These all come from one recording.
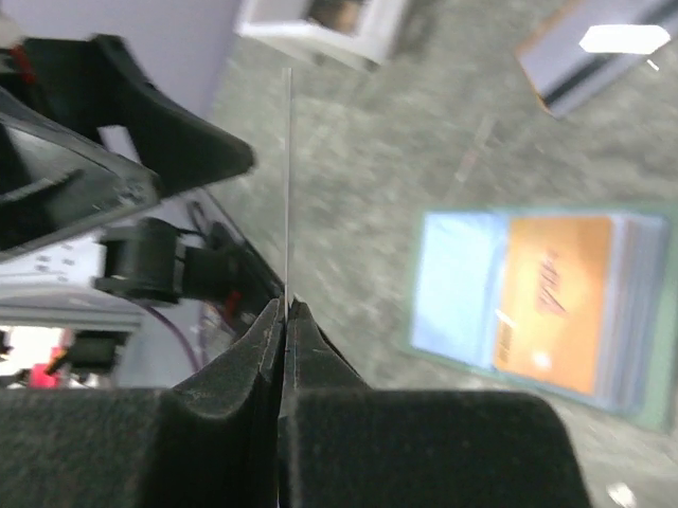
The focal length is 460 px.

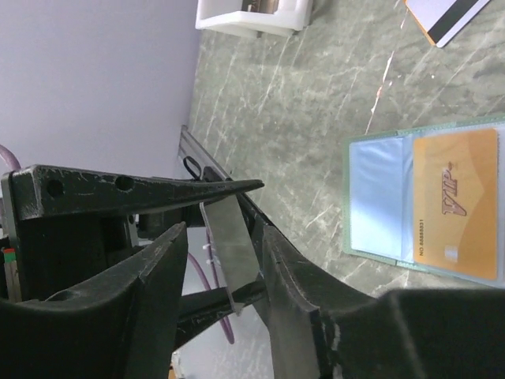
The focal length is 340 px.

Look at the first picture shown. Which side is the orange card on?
right

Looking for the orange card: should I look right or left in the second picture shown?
right

